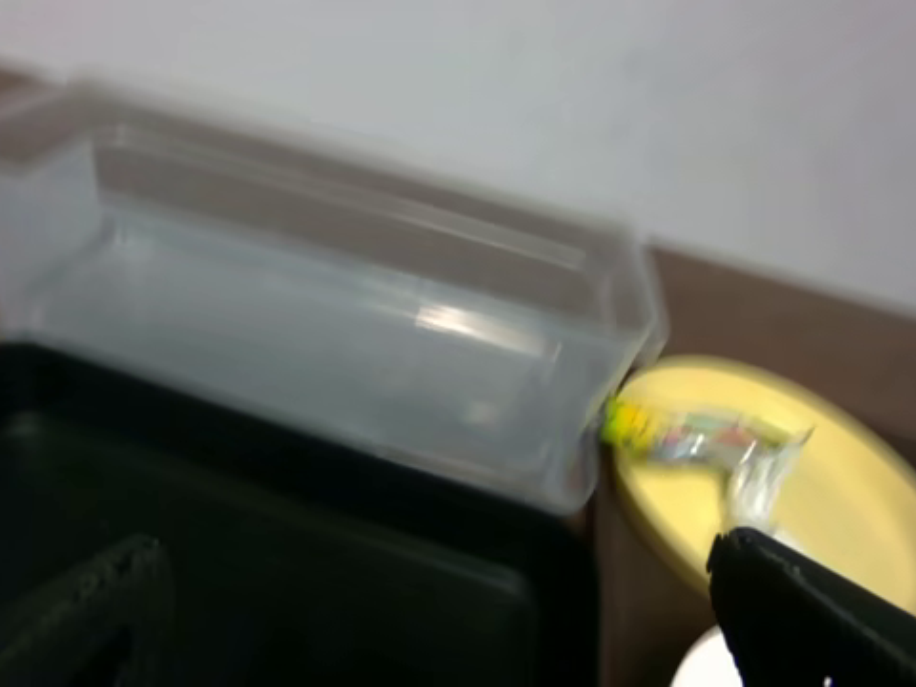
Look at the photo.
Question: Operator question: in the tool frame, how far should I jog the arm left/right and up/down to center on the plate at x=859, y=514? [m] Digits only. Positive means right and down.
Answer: +0.236, +0.164

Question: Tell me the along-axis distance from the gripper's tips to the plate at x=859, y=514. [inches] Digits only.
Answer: 7.7

